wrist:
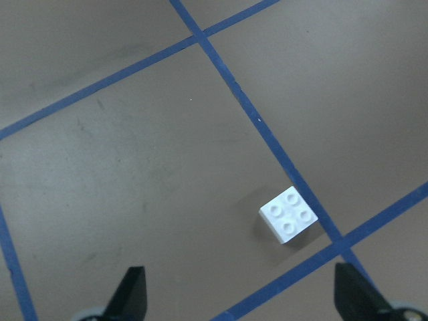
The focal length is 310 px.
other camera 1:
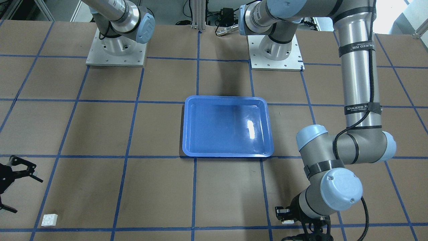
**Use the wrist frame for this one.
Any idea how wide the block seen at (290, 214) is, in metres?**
roughly 0.034 meters

